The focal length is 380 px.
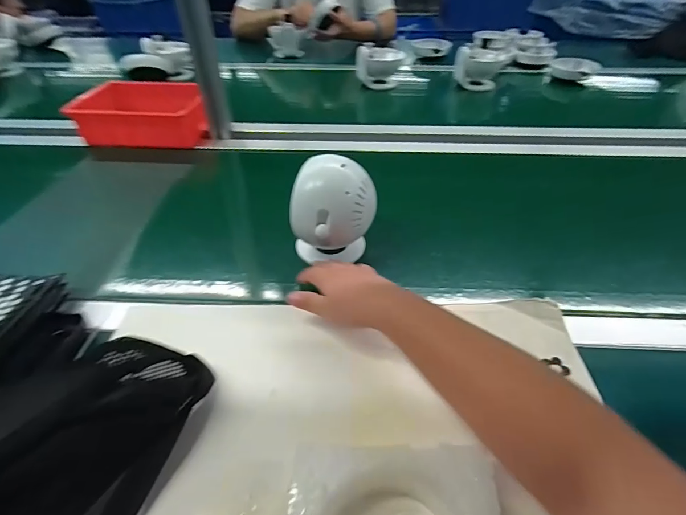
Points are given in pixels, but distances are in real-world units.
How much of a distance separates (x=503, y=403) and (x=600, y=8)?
5.402 feet

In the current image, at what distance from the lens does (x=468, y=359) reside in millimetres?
297

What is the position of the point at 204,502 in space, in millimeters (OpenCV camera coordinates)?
(-107, 189, 289)

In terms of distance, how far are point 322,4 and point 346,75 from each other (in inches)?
8.78

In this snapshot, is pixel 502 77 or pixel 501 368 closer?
pixel 501 368

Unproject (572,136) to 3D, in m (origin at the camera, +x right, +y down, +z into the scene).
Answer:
(0.593, -0.312, 0.968)

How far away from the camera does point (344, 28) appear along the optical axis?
48.54 inches

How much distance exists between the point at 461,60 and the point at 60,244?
3.183 feet

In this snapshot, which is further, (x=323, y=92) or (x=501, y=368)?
(x=323, y=92)

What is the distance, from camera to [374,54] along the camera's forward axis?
0.971m

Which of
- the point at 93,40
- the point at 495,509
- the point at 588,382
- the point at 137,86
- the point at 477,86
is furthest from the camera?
the point at 93,40

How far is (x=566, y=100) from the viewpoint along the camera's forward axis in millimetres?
1123

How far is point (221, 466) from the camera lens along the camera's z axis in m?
0.311

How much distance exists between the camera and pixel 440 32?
2360mm

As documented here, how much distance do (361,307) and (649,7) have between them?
166.3 centimetres

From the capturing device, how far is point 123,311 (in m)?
0.441

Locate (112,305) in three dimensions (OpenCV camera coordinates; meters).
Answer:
(-0.274, 0.057, 0.446)

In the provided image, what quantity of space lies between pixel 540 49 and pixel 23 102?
154.7 centimetres

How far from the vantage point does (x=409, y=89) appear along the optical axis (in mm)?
1068

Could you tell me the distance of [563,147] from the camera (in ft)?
3.301

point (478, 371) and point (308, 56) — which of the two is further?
point (308, 56)

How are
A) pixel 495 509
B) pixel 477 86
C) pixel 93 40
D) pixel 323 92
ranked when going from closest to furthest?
pixel 495 509, pixel 477 86, pixel 323 92, pixel 93 40

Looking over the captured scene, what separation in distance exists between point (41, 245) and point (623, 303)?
76.2cm
